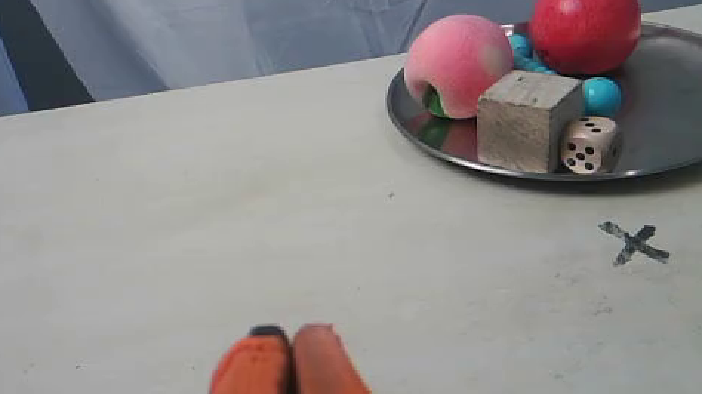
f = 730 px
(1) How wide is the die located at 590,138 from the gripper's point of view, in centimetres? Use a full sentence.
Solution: Edge to edge, the die located at 590,138 spans 3.6 cm.
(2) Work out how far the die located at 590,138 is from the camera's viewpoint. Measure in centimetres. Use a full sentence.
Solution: Relative to the camera, the die located at 590,138 sits at a depth of 45.4 cm.
